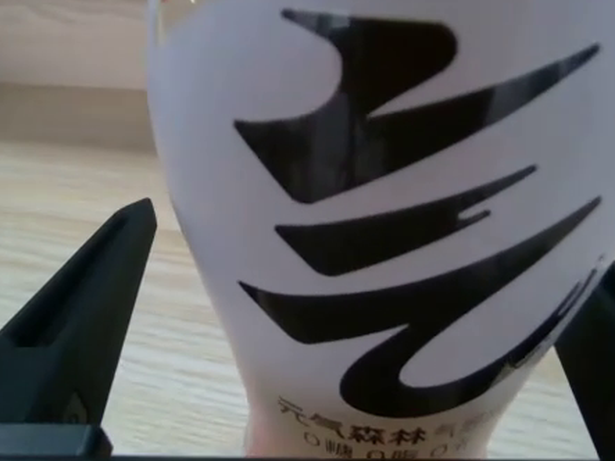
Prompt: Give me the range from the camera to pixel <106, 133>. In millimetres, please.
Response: 403 millimetres

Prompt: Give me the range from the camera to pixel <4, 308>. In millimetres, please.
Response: 233 millimetres

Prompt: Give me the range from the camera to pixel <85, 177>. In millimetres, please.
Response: 342 millimetres

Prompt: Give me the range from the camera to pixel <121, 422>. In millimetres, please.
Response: 181 millimetres

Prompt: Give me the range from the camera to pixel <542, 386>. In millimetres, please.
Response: 189 millimetres

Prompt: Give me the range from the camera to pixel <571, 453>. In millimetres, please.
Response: 167 millimetres

